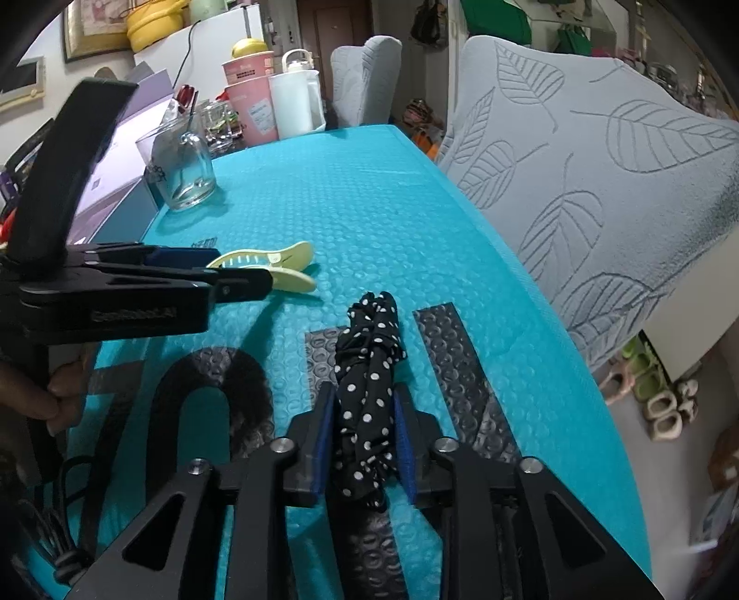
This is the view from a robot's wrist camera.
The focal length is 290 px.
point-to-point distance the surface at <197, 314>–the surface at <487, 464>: 111 mm
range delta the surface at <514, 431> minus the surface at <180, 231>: -137 mm
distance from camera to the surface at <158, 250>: 149 mm
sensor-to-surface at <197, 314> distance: 95 mm
